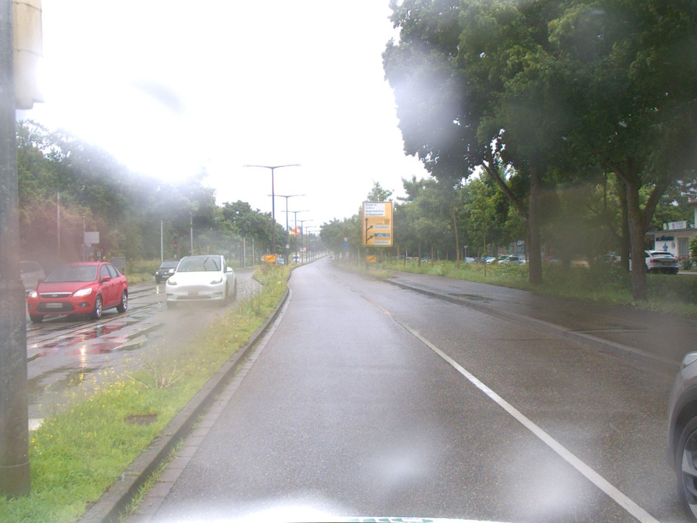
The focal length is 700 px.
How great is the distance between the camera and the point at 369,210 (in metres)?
69.7

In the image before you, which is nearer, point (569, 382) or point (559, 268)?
point (569, 382)

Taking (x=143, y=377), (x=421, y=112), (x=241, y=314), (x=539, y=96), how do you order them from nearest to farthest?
(x=143, y=377) < (x=241, y=314) < (x=539, y=96) < (x=421, y=112)

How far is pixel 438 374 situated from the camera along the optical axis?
9412mm

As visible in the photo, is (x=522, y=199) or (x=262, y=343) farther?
(x=522, y=199)

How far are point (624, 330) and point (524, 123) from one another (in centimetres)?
984

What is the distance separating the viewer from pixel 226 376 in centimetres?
831

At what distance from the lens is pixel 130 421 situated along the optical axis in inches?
226

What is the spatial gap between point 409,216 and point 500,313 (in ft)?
134

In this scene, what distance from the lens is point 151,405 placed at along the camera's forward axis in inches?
251

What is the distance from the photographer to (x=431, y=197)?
51.9 m

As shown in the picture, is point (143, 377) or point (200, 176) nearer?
point (143, 377)

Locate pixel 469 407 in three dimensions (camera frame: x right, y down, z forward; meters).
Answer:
(1.27, 1.45, 7.38)

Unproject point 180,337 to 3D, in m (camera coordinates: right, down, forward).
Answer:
(-2.34, 1.00, 9.75)

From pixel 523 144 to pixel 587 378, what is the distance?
14328 millimetres

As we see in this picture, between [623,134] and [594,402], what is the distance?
14.1m

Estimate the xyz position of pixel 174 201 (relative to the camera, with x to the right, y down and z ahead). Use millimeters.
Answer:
(-16425, -5408, 66347)

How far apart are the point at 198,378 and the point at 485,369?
161 inches

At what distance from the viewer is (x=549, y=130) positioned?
21.4 m

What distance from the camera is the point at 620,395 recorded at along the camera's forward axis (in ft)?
27.2

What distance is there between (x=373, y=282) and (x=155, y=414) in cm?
5863

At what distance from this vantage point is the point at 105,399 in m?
5.94

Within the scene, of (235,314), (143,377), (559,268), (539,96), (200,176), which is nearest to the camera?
(143,377)
